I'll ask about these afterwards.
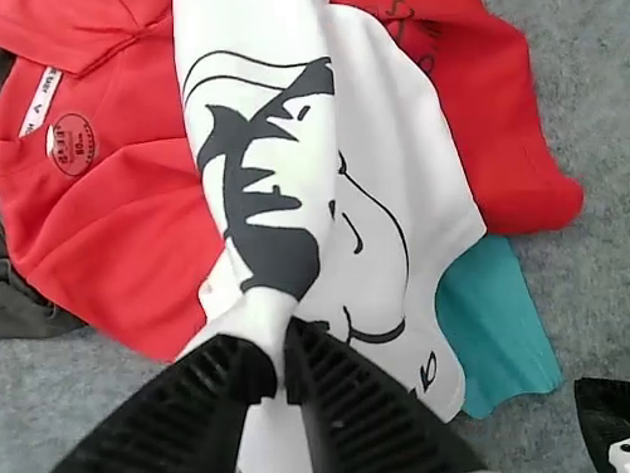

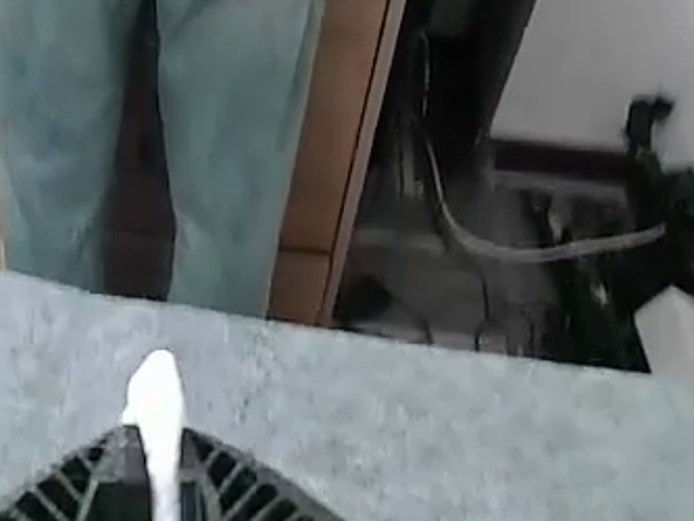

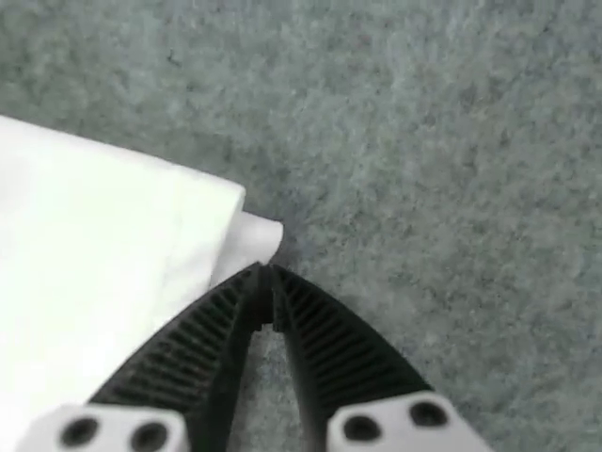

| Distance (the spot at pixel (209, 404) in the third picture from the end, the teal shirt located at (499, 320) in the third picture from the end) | 0.298 m |
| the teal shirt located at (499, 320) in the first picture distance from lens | 0.363 m |
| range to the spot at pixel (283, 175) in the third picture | 0.130 m |
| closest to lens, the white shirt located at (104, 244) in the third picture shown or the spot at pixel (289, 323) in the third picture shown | The spot at pixel (289, 323) in the third picture shown |
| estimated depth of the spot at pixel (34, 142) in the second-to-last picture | 0.891 m |
